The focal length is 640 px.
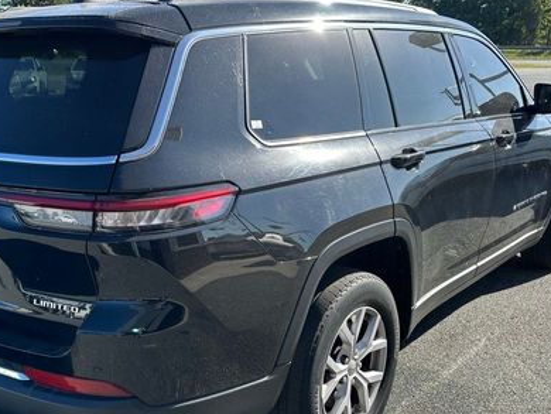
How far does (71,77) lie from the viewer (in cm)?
215

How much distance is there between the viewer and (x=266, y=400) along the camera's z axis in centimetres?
233

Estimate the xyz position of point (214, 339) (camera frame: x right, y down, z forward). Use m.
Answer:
(-0.20, 0.44, 2.10)

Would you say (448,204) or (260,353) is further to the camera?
(448,204)

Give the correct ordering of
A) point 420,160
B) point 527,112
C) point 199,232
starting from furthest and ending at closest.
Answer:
point 527,112, point 420,160, point 199,232

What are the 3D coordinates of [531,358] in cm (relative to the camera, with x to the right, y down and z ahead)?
(147, 87, 377)

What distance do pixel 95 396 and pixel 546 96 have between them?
3.58m

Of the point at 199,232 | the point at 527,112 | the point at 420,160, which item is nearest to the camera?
the point at 199,232

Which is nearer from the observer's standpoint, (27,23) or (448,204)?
(27,23)

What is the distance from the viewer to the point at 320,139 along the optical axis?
2.55m

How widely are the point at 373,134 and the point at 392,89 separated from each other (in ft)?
1.15

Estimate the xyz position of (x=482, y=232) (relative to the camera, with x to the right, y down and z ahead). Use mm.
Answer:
(1178, 150, 3762)

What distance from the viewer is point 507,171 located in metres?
3.93

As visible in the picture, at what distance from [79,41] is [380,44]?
1.50 meters

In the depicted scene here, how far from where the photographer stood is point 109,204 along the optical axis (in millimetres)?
1901

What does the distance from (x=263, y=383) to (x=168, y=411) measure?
1.28 ft

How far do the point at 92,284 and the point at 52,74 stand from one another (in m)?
0.77

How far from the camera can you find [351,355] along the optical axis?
2.75 meters

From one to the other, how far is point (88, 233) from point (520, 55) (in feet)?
230

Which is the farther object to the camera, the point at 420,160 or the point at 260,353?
the point at 420,160

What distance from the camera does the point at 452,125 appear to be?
3425 millimetres

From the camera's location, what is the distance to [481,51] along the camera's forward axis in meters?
4.07

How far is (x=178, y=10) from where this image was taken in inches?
87.9
